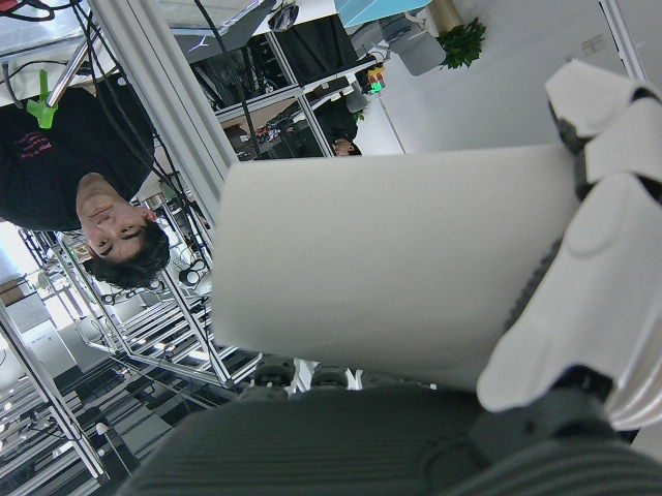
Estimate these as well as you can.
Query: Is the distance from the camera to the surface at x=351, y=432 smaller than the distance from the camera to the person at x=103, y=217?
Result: yes
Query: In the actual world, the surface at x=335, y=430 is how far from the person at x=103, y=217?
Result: 1181 millimeters
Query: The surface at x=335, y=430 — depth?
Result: 97 millimeters
